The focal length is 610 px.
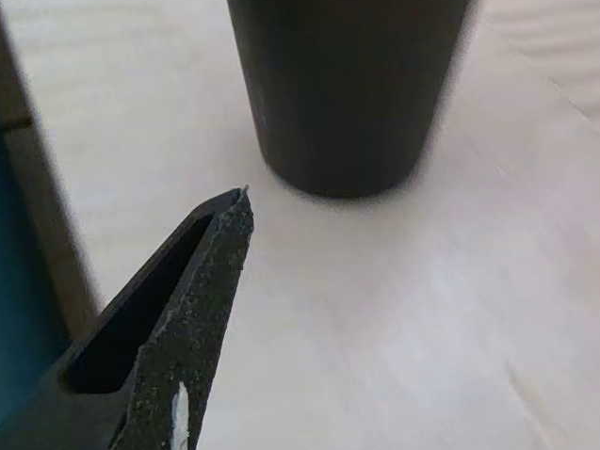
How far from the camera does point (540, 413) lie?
17.4cm

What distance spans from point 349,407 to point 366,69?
0.097 m

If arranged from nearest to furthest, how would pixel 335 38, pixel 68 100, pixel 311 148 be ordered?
pixel 335 38
pixel 311 148
pixel 68 100

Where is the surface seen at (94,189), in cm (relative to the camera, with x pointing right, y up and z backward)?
(-6.9, 1.2, -23.0)

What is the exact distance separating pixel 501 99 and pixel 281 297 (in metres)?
0.130

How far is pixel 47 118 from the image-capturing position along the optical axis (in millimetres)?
250

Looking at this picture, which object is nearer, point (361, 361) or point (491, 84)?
point (361, 361)

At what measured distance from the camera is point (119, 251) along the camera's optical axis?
0.702 ft

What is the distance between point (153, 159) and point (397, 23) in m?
0.117

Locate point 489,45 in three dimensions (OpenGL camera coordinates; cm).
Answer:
(8.7, 8.3, -27.2)

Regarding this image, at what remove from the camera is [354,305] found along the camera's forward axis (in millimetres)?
198

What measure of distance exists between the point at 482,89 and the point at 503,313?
0.356 feet

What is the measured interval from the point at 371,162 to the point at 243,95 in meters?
0.077

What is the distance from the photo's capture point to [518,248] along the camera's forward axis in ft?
0.685

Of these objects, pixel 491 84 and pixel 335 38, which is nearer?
pixel 335 38

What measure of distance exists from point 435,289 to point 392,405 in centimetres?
4.3

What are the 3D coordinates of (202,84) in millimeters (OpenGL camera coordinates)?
(-38, 57, -260)

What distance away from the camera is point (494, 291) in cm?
19.9

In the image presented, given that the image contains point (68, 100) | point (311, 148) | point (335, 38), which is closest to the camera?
point (335, 38)

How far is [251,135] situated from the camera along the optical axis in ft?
0.798

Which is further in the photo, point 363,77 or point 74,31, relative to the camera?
point 74,31

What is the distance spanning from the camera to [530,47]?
27.1 centimetres

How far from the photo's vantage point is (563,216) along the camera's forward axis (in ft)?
0.708
